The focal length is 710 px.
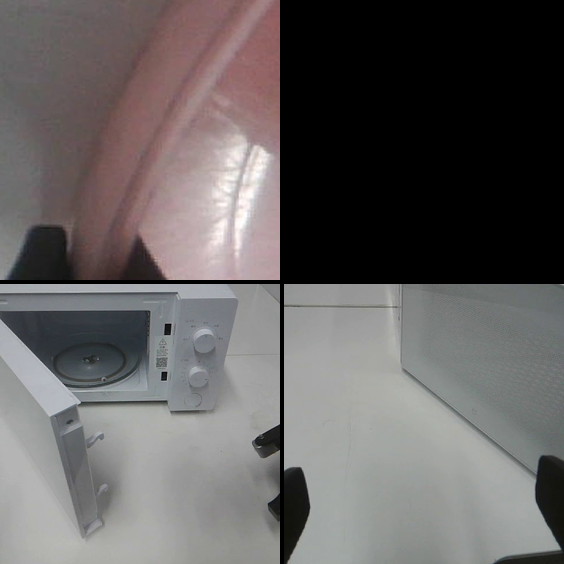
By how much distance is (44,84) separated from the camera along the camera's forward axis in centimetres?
12.2

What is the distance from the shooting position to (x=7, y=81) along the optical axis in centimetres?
11.9

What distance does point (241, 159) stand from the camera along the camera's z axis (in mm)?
134

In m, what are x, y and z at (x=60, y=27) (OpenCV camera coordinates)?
(-0.013, -0.019, 0.118)

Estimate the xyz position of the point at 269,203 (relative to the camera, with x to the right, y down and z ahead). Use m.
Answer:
(0.025, 0.012, 0.143)

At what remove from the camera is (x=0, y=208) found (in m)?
0.13

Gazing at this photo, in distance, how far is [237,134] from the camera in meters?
0.13

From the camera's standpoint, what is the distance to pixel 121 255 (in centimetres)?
10.6

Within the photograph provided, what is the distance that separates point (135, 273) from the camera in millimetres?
100

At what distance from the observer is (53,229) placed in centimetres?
11.5

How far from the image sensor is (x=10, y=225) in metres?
0.13
